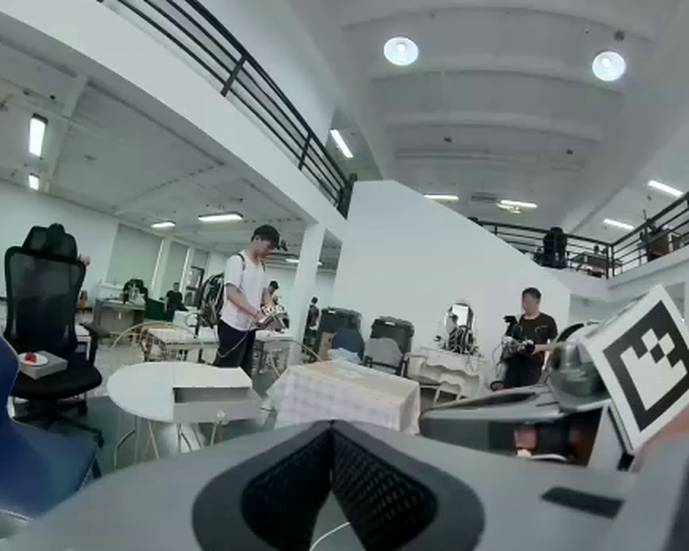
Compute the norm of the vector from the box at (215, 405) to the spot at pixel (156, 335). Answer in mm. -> 1893mm
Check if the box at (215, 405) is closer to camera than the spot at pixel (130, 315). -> Yes
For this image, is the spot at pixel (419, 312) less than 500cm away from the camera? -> Yes
